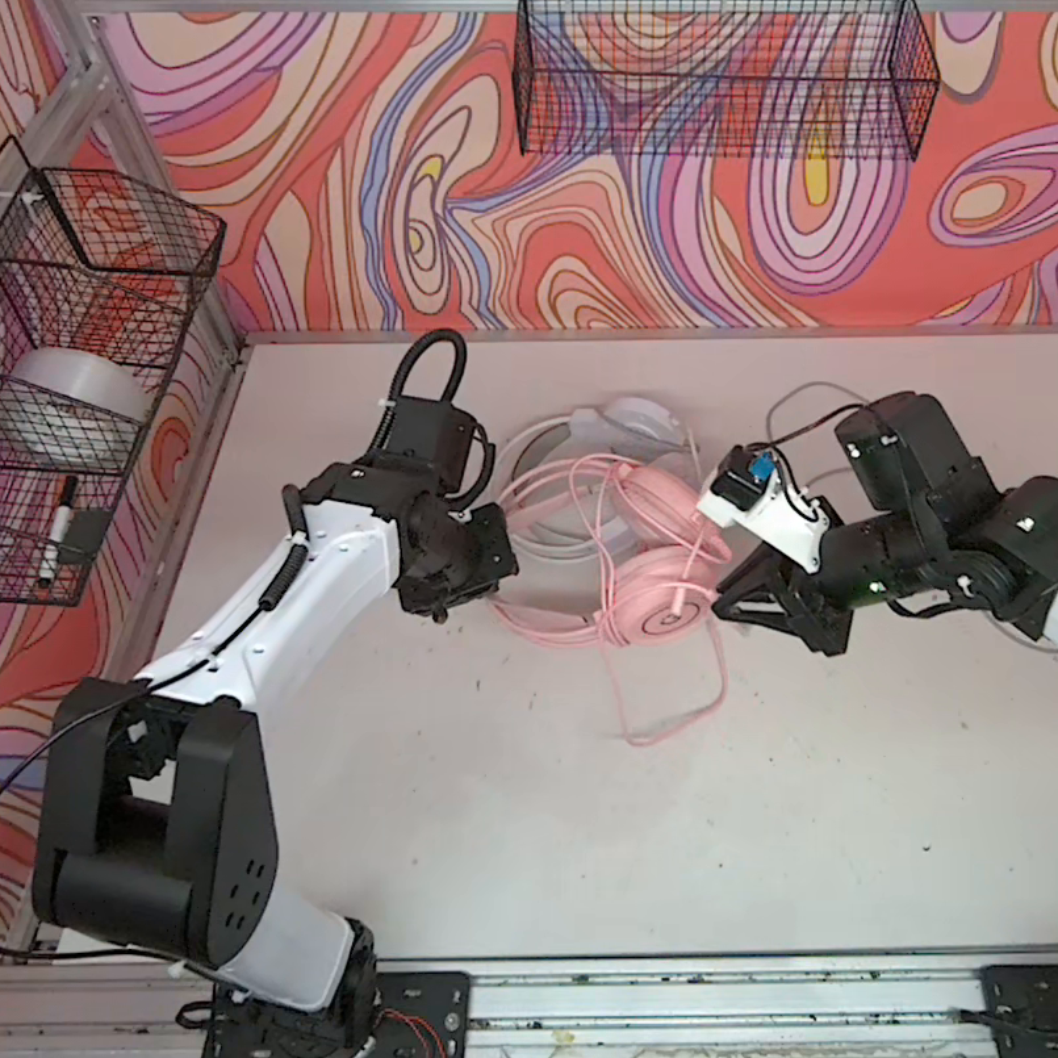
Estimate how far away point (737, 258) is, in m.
1.209
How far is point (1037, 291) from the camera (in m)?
1.263
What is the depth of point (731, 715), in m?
0.912
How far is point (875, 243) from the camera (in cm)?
119.8
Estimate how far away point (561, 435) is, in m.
1.094
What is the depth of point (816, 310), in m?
1.274
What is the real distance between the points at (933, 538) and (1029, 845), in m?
0.447
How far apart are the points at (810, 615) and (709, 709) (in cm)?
31.5
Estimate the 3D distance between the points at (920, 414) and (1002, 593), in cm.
11.6
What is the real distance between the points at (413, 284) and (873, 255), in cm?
58.2
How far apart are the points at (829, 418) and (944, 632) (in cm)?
53.3
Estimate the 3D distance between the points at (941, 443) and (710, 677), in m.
0.437
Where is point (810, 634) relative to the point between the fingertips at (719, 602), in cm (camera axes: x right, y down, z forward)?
5.7, 0.9, -6.9
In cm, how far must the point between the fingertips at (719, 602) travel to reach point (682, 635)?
10.9
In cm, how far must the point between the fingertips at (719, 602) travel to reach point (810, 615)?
11.1
